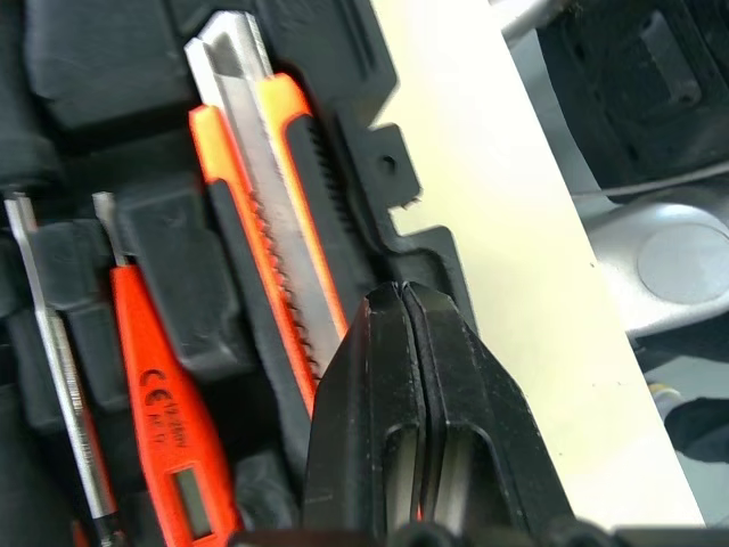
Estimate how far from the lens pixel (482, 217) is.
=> 12.9 centimetres
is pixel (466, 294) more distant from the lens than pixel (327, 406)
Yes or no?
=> yes
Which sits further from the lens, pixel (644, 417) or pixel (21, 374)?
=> pixel (644, 417)
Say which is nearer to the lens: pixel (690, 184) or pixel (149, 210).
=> pixel (149, 210)
